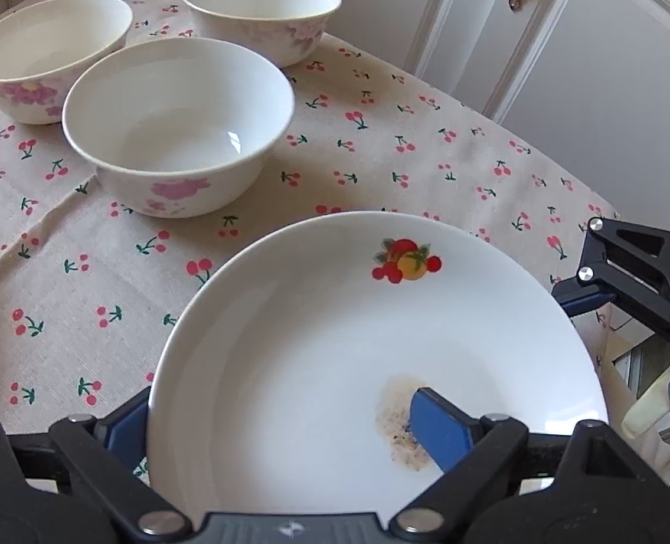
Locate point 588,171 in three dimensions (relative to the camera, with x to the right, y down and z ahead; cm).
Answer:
(43.0, -17.1, 64.2)

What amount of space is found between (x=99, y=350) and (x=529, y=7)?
2.197 feet

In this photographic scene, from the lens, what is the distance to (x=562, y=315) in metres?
0.171

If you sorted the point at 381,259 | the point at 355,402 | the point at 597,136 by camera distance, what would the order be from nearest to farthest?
1. the point at 355,402
2. the point at 381,259
3. the point at 597,136

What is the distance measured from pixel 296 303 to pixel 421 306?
5.5 centimetres

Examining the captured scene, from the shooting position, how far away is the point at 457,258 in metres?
0.184

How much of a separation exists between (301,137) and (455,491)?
8.99 inches

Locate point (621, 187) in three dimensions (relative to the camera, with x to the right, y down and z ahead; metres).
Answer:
(0.490, -0.146, 0.623)

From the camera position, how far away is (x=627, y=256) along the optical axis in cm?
17.8

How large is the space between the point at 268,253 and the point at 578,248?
21.7 centimetres

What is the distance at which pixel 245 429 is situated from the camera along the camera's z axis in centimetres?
14.2

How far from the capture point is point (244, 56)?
0.688 feet

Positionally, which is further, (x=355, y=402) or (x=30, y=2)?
(x=30, y=2)

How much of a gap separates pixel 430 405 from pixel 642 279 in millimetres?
134

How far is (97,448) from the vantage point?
0.244 feet

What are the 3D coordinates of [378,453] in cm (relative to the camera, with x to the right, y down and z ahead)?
(1.7, 6.6, 15.1)

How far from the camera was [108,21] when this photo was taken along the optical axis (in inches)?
9.00

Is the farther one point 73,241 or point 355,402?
point 73,241

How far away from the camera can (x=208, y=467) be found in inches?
5.03

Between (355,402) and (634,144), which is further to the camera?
(634,144)

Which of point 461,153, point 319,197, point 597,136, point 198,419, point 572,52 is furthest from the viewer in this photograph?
point 597,136

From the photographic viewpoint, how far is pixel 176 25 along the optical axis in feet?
0.976

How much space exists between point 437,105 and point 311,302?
21.8cm
